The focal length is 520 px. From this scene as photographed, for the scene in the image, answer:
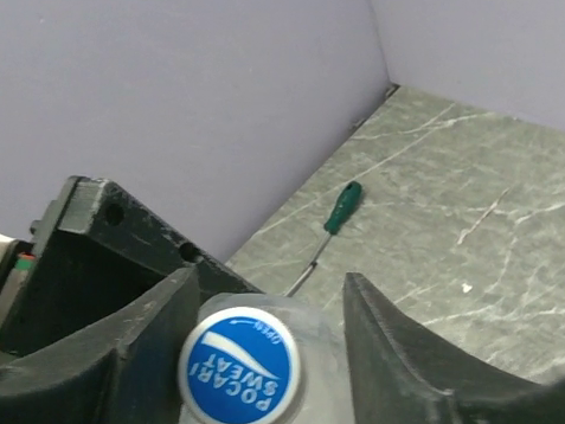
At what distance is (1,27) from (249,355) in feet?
1.80

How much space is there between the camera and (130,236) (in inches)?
6.91

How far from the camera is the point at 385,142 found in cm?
82.4

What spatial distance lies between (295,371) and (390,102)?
813 mm

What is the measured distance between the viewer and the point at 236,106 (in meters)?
0.74

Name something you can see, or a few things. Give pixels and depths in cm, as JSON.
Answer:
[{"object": "round blue-white plastic cap", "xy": [241, 370], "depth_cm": 11.6}]

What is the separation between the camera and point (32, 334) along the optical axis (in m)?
0.16

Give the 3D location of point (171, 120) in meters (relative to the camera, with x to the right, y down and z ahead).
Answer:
(-0.148, -0.121, 0.684)

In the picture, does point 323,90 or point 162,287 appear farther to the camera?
point 323,90

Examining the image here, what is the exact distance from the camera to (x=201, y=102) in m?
0.70

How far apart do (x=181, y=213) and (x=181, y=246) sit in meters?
0.56

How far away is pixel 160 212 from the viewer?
72.5cm

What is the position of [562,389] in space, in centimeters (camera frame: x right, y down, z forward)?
(1.9, 1.2, 3.3)

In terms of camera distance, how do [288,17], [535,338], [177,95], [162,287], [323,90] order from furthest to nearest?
[323,90] → [288,17] → [177,95] → [535,338] → [162,287]

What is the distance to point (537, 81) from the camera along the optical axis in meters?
0.68

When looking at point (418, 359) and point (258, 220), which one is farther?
point (258, 220)

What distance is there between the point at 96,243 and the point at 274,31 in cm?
62.9

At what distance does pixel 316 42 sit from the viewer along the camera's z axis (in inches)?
30.97
